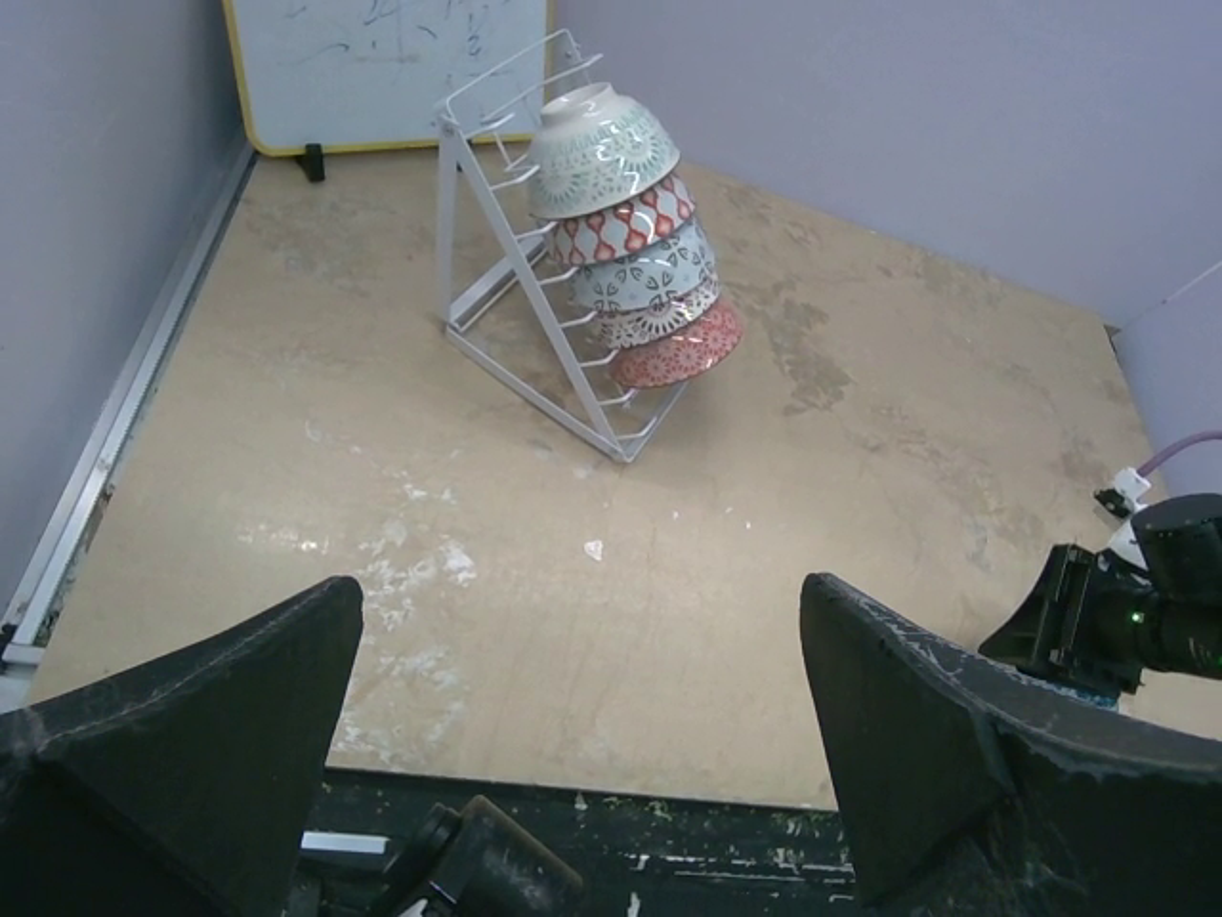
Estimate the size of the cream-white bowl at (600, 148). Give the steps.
True size ≈ 9.3 cm
Opposite edges: (535, 172), (658, 121)
Size in the image = √((658 − 535)² + (172 − 121)²) = 133 px
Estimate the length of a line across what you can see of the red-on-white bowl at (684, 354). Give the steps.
True size ≈ 11.1 cm
Opposite edges: (620, 383), (742, 320)
Size in the image = √((742 − 620)² + (383 − 320)²) = 137 px
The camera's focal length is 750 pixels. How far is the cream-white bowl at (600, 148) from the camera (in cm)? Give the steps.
Depth = focal length × true size ÷ size in the image = 750 × 9.3 ÷ 133 = 52.4 cm
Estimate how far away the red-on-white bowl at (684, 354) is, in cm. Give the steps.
Depth = focal length × true size ÷ size in the image = 750 × 11.1 ÷ 137 = 60.8 cm
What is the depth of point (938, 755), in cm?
8.3
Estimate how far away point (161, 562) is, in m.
0.480
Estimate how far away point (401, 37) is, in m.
0.653
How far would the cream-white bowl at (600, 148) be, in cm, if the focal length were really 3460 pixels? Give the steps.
Depth = focal length × true size ÷ size in the image = 3460 × 9.3 ÷ 133 = 241.9 cm
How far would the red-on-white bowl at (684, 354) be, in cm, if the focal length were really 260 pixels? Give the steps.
Depth = focal length × true size ÷ size in the image = 260 × 11.1 ÷ 137 = 21.1 cm
